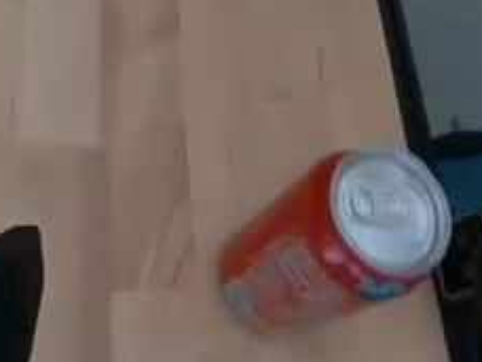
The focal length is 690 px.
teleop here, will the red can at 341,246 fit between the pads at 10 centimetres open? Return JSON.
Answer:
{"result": true}
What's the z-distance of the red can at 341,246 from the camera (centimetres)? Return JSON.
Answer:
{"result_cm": 26.5}
